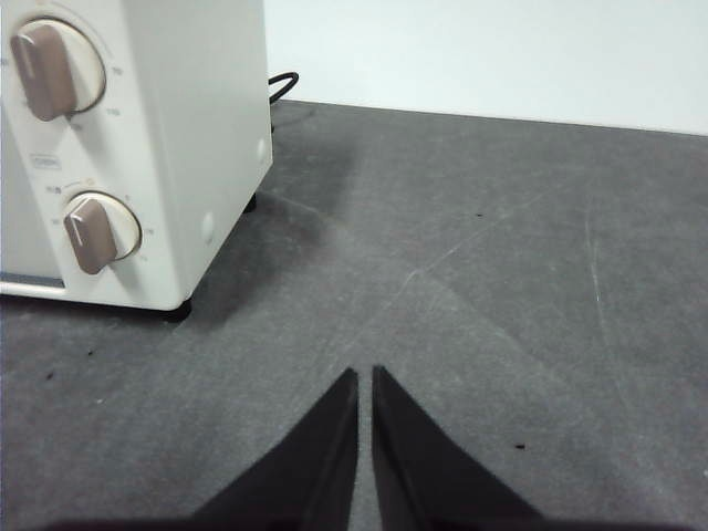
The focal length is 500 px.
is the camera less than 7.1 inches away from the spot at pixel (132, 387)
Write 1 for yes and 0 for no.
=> 0
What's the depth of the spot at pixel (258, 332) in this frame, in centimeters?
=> 30.1
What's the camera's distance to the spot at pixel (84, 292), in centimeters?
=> 27.0
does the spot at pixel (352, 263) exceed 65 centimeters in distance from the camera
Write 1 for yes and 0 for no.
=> 0
